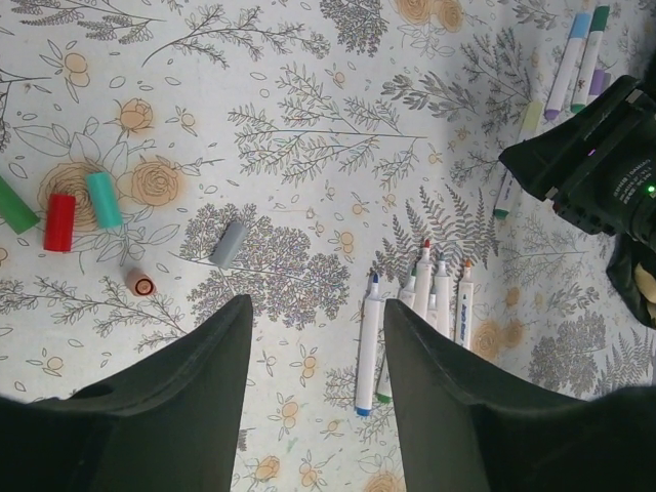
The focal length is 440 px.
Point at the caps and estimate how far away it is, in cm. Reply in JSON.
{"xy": [59, 221], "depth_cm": 22.9}
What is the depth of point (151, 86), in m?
0.255
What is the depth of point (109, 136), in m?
0.245
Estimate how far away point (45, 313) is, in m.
0.236
